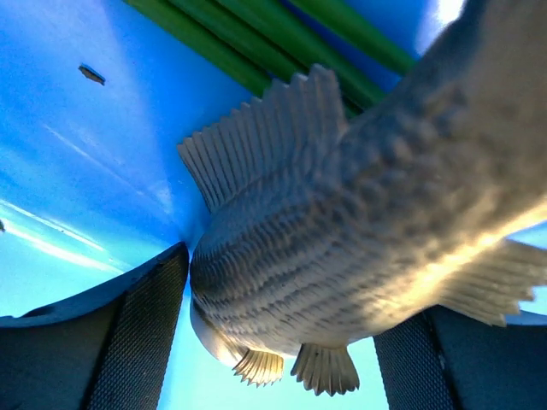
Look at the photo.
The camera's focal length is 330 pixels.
Q1. Estimate how far from the lens the grey toy fish at pixel x=359, y=206 is. Roughly is fine. Say it as you would aloud.
A1. Six centimetres

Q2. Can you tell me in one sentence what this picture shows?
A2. A greyish-brown fish with scales and fins is seen up close between dark gripper fingers, with green stalk-like pieces behind it on a shiny blue surface.

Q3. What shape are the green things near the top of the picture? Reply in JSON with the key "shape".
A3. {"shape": "long, thin and straight, like stalks"}

Q4. What distance separates the spot at pixel x=359, y=51 from the camera? Roughly is fine. Say it as you would aloud.
A4. Seven centimetres

Q5. How far is the grey toy fish at pixel x=359, y=206 away from the spot at pixel x=9, y=25? Roughly is fine. Say it as you would aloud.
A5. Eight centimetres

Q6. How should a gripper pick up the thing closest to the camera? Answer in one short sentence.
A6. Grip it gently around the thick middle of its body, keeping clear of the thin fins.

